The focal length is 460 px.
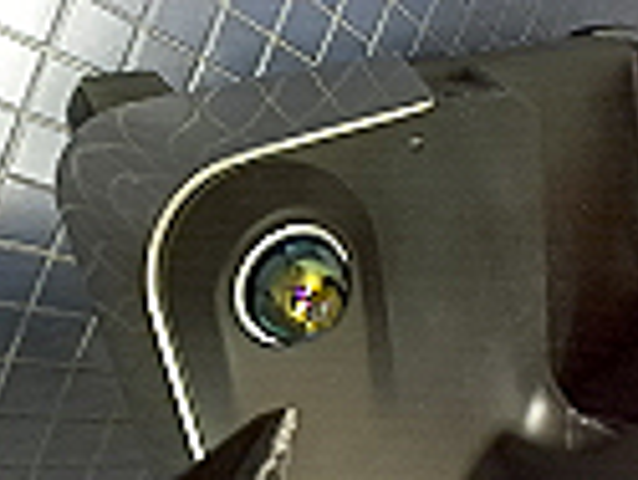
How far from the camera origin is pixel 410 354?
9.65 inches

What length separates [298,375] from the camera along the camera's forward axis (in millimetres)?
212

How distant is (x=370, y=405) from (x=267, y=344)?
74 millimetres

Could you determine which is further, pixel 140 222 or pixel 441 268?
pixel 441 268

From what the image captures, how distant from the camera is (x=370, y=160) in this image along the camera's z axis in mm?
218

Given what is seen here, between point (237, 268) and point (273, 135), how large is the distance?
0.06 metres

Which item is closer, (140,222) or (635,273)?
(140,222)

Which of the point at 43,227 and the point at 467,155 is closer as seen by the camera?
the point at 467,155

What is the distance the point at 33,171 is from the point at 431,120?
0.36m

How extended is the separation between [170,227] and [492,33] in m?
0.49

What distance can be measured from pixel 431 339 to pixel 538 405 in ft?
0.38

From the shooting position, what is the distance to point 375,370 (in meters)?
0.23

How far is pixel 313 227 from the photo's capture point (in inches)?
7.71

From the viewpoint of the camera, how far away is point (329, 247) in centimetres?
19.8

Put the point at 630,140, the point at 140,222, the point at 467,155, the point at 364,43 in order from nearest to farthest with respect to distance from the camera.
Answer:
the point at 140,222 < the point at 467,155 < the point at 630,140 < the point at 364,43

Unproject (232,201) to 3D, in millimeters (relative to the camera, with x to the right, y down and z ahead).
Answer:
(-34, -15, 187)

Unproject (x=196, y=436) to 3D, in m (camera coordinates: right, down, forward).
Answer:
(-0.053, 0.086, 0.200)

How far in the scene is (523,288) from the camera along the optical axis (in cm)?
27.7

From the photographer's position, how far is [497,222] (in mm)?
260

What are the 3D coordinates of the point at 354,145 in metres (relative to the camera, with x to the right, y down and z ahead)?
(0.017, -0.044, 0.214)

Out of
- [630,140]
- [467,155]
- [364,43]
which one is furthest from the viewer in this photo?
[364,43]

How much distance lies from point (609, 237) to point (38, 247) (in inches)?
20.02

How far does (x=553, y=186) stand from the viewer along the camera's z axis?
0.33 metres
